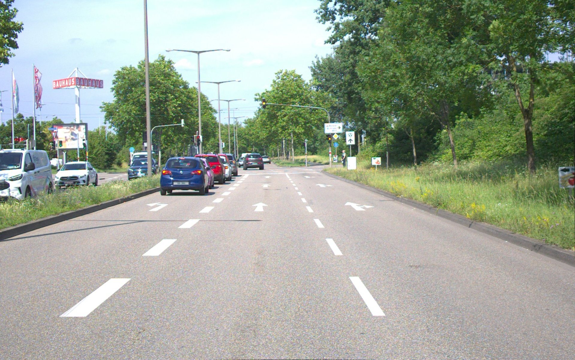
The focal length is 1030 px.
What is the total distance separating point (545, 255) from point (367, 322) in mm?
6993

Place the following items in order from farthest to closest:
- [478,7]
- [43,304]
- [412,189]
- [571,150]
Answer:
[571,150] → [412,189] → [478,7] → [43,304]

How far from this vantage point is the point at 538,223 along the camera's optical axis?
61.7 feet

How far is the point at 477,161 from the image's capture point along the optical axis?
4799cm

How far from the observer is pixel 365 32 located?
6754 centimetres

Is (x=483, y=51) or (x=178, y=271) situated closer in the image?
(x=178, y=271)

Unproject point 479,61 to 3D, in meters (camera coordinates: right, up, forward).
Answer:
(5.88, 3.46, 31.10)

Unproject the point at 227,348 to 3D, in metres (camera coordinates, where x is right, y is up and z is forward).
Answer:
(-0.47, -1.39, 8.35)

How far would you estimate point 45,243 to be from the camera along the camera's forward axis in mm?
17598

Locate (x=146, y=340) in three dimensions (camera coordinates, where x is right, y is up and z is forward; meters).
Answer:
(-1.16, -1.36, 8.61)

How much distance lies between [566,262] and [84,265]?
22.5 ft

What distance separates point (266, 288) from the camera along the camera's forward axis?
39.5 feet

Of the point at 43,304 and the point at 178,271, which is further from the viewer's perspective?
the point at 178,271

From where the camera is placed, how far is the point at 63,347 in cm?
833

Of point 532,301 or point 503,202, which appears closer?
point 532,301

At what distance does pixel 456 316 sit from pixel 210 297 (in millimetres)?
2860

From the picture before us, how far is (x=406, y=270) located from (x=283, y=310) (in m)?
3.91

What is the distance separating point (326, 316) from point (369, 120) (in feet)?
206

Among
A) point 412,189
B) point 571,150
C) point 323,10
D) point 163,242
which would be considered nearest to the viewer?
point 163,242

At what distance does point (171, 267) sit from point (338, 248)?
3.66 meters

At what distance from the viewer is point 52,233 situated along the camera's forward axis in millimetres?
20093

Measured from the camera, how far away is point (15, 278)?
12919 mm

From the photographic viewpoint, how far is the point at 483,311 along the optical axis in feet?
33.6
